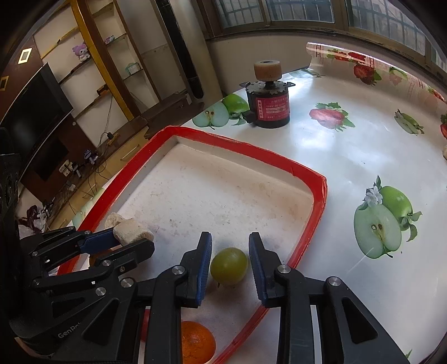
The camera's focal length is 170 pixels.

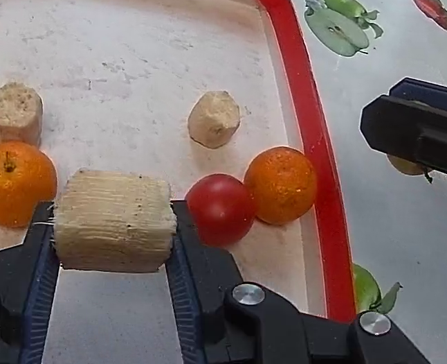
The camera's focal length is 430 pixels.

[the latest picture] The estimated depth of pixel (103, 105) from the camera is 0.21 metres.
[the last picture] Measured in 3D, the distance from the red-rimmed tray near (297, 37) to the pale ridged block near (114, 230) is 0.20 metres.
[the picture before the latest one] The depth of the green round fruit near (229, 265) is 0.10 metres.
